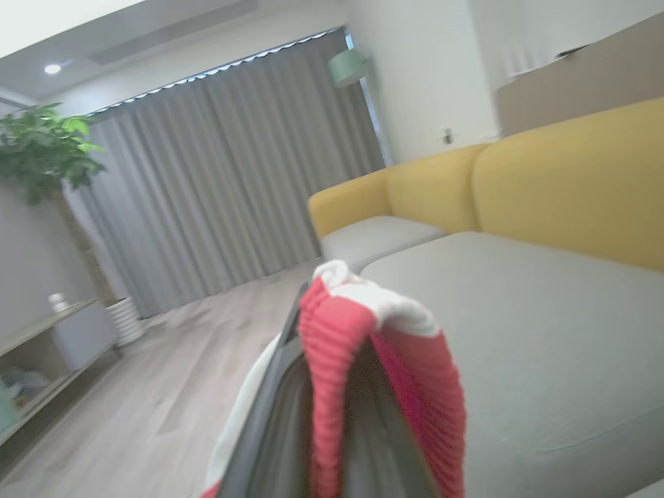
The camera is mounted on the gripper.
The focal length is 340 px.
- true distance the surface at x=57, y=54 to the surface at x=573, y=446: 3.6 m
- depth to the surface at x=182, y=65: 3.1 m
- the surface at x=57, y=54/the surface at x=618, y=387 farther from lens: the surface at x=57, y=54
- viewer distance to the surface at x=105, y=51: 2.7 m
